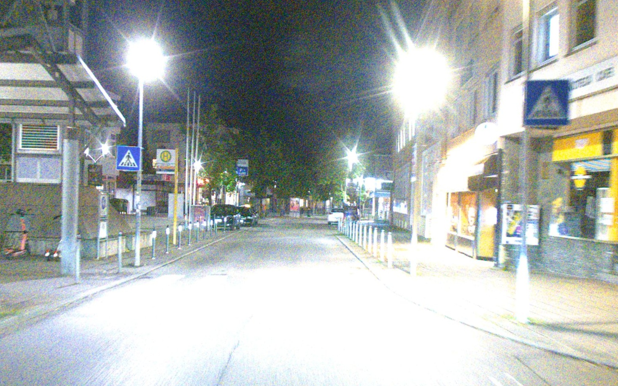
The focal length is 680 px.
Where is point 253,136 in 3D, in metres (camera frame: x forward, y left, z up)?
(78.64, 6.28, 6.16)

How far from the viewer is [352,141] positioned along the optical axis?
78.2m

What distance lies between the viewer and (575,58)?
1417 centimetres

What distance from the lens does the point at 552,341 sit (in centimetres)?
788

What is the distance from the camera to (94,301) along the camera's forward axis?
11.5 metres

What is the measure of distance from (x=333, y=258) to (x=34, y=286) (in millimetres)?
10817

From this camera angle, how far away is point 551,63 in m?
15.5

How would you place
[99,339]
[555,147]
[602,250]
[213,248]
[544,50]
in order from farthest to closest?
[213,248] > [555,147] > [544,50] > [602,250] > [99,339]

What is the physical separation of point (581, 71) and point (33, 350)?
1139 cm

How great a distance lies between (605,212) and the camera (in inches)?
589

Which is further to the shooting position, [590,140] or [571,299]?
[590,140]

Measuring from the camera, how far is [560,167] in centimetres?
1748

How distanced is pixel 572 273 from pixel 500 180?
3.21 m

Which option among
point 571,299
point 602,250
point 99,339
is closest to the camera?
point 99,339

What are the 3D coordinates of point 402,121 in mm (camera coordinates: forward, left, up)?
(55554, -7594, 5492)

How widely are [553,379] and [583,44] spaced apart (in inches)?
405

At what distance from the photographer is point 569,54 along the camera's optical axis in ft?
47.6

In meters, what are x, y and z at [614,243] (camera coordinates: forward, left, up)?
(14.36, -6.50, -1.02)

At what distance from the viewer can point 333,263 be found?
19891 millimetres

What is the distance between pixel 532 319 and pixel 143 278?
9.40 m

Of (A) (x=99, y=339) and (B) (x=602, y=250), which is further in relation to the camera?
(B) (x=602, y=250)

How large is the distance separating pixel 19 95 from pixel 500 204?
1232 centimetres

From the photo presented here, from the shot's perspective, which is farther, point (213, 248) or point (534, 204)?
point (213, 248)
